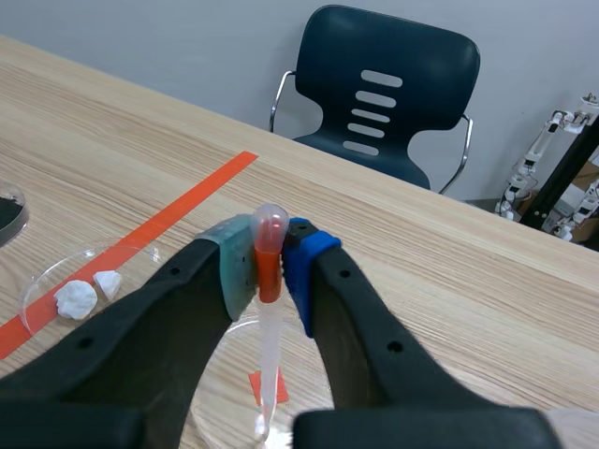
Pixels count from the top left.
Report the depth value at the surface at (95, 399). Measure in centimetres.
5.7
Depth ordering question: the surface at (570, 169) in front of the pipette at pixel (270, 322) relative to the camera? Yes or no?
No
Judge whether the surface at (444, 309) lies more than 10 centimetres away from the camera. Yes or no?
Yes
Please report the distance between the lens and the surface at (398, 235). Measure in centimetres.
34.7
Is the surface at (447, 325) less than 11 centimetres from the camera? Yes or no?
No
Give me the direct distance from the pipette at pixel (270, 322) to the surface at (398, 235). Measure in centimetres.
25.0
